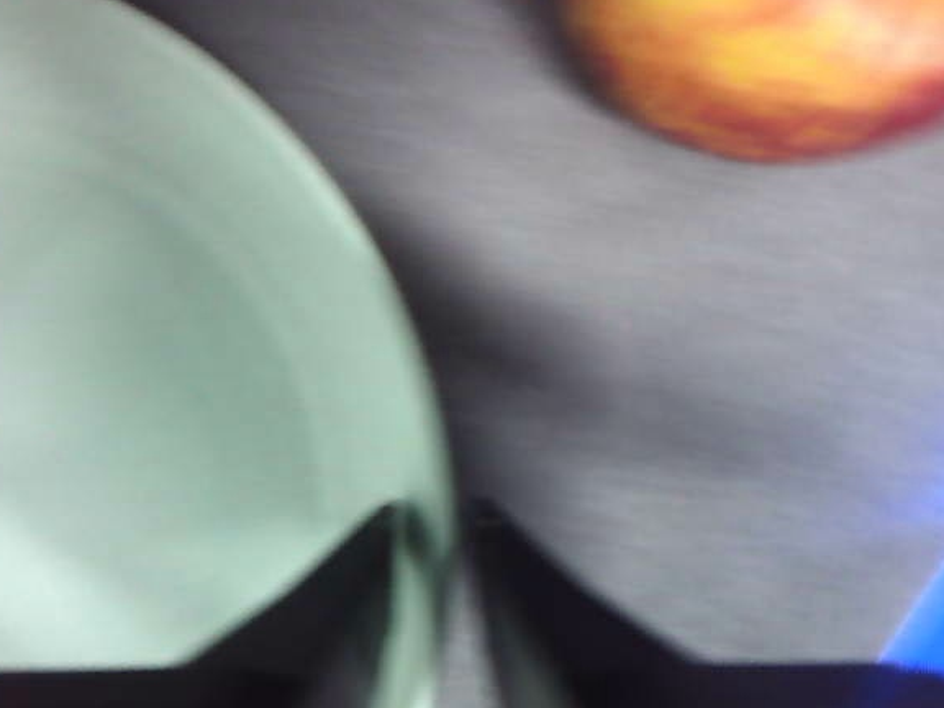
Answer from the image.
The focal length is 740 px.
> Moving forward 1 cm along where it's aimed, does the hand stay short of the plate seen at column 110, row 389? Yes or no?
Yes.
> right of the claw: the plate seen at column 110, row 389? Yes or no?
No.
